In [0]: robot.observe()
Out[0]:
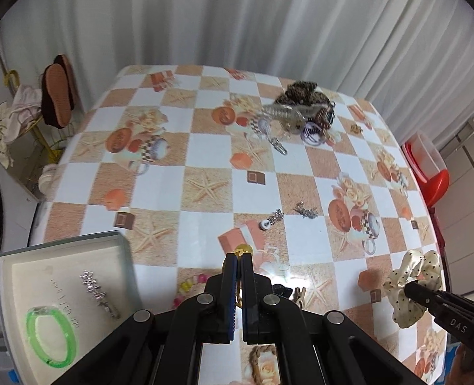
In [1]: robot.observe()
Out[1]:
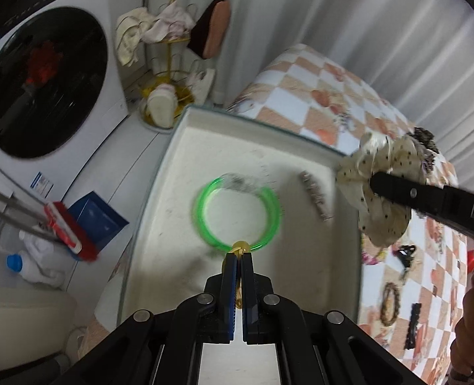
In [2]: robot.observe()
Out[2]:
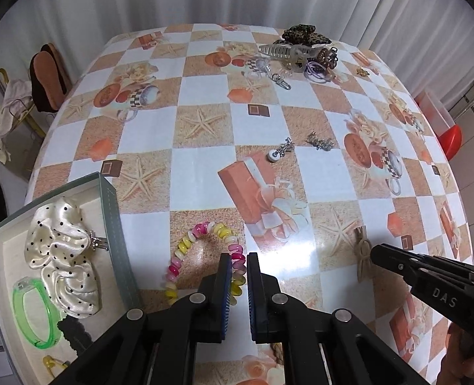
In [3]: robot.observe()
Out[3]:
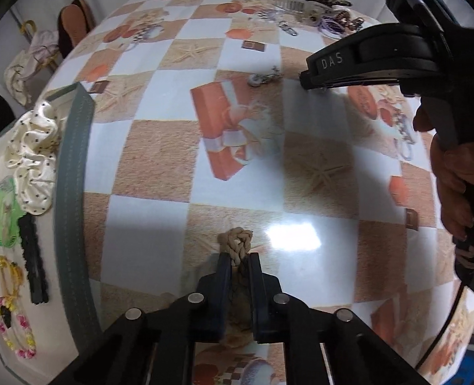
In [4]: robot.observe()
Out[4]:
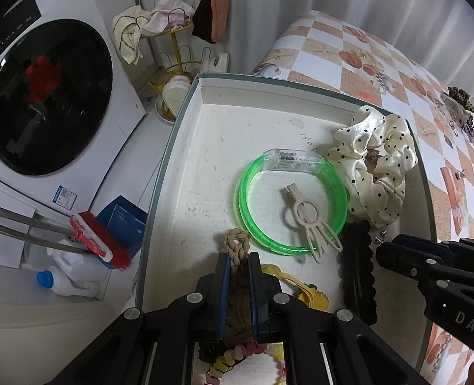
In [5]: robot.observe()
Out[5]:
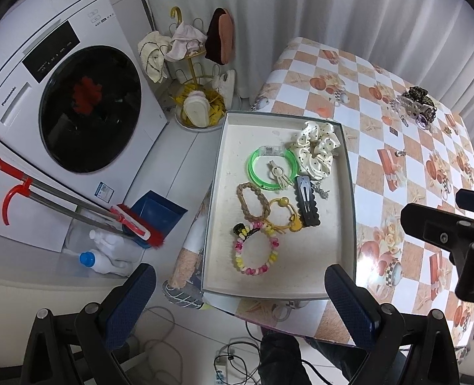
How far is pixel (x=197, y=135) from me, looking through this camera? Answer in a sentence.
From the viewpoint of this photo, pixel (x=197, y=135) is 1080 millimetres away.

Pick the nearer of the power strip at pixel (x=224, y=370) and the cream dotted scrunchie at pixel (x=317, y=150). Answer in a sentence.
Of the power strip at pixel (x=224, y=370) and the cream dotted scrunchie at pixel (x=317, y=150), the camera is closer to the cream dotted scrunchie.

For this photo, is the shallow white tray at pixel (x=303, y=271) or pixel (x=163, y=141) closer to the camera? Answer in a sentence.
Comparing the shallow white tray at pixel (x=303, y=271) with pixel (x=163, y=141), the nearer to the camera is the shallow white tray at pixel (x=303, y=271).

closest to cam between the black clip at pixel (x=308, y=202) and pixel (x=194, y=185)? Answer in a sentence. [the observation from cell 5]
When the black clip at pixel (x=308, y=202) and pixel (x=194, y=185) are compared by distance to the camera, the closer is the black clip at pixel (x=308, y=202).

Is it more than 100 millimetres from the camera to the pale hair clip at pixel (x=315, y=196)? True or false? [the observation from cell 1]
True.

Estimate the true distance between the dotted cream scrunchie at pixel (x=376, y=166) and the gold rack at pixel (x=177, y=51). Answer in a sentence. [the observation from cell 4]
The segment joining the dotted cream scrunchie at pixel (x=376, y=166) and the gold rack at pixel (x=177, y=51) has a length of 845 millimetres.

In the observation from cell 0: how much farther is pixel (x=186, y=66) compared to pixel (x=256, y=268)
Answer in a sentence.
Pixel (x=186, y=66) sits deeper in the scene than pixel (x=256, y=268), by 208 millimetres.

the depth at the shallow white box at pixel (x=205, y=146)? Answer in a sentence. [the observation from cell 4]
By my estimate, the shallow white box at pixel (x=205, y=146) is 162 millimetres from the camera.

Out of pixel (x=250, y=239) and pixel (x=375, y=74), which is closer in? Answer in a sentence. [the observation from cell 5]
Measured from the camera, the closer of pixel (x=250, y=239) and pixel (x=375, y=74) is pixel (x=250, y=239).

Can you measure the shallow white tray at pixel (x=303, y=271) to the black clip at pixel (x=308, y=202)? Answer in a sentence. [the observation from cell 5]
In the real scene, the shallow white tray at pixel (x=303, y=271) and the black clip at pixel (x=308, y=202) are separated by 104 millimetres, point to point.

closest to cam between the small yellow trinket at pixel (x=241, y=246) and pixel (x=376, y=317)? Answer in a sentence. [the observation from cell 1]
The small yellow trinket at pixel (x=241, y=246) and pixel (x=376, y=317) differ in depth, and the closer of them is the small yellow trinket at pixel (x=241, y=246).

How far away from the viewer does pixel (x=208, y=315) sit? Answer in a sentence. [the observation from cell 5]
Measured from the camera, pixel (x=208, y=315) is 742 millimetres away.

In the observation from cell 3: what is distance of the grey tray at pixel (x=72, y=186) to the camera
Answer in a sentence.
The grey tray at pixel (x=72, y=186) appears at a camera distance of 117 millimetres.

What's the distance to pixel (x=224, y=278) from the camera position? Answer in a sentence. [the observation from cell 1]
Looking through the camera, pixel (x=224, y=278) is about 93 millimetres away.

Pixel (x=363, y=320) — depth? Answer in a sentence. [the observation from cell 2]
Pixel (x=363, y=320) appears at a camera distance of 143 millimetres.

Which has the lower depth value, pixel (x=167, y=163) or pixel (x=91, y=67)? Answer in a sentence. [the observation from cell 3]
Between pixel (x=91, y=67) and pixel (x=167, y=163), the nearer to the camera turns out to be pixel (x=167, y=163).

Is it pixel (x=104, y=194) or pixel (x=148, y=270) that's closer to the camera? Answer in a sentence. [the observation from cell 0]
Depth-wise, of pixel (x=104, y=194) and pixel (x=148, y=270), the nearer is pixel (x=148, y=270).

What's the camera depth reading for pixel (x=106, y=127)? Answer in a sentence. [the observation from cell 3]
The image puts pixel (x=106, y=127) at a depth of 150 millimetres.

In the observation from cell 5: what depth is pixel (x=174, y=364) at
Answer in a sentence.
Pixel (x=174, y=364) lies at roughly 644 millimetres from the camera.

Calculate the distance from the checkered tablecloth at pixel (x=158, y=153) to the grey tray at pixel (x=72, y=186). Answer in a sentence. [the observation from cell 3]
The checkered tablecloth at pixel (x=158, y=153) and the grey tray at pixel (x=72, y=186) are 74 millimetres apart.

